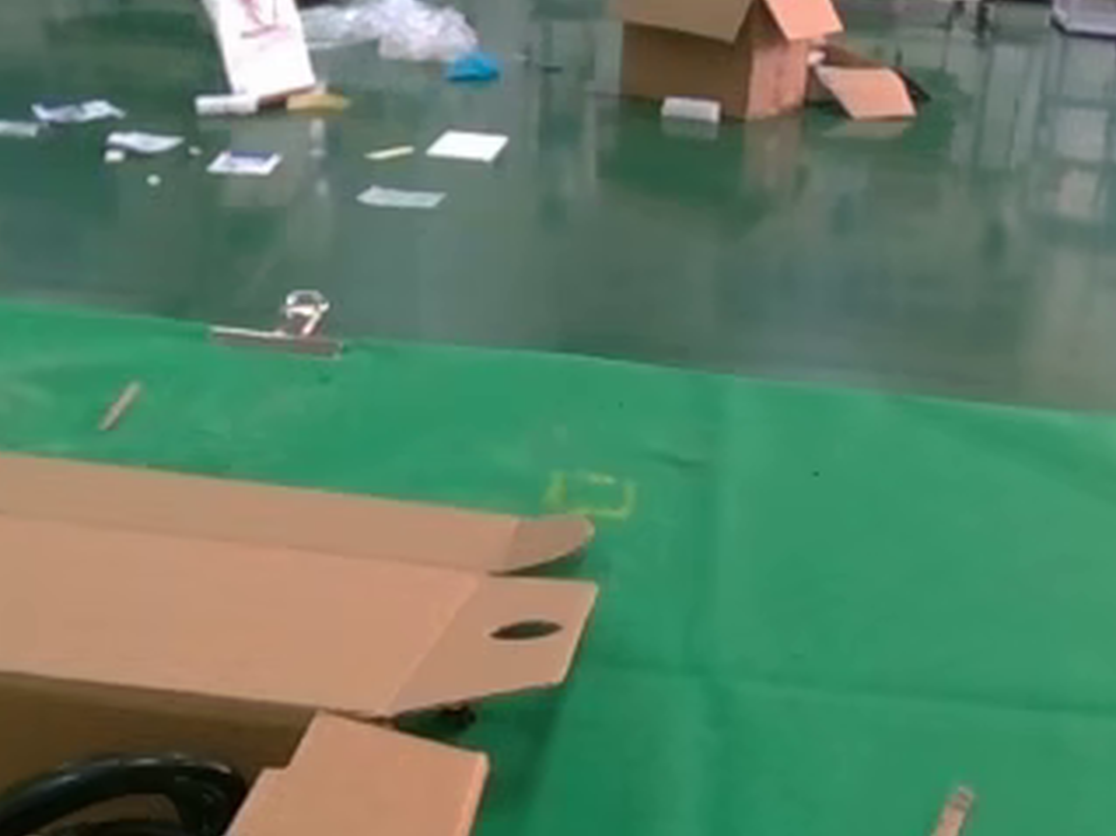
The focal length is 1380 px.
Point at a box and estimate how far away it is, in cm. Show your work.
Position in the image: (729, 43)
Endpoints: (624, 36), (805, 55)
Size in pixels = sqrt((805 - 624)**2 + (55 - 36)**2) = 182 px
Real size ~ 55.5 cm
Depth = focal length * real size / size in pixels = 1380 * 55.5 / 182 = 420.8 cm
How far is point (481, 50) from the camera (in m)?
4.618
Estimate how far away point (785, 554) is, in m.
0.597
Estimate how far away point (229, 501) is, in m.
0.594
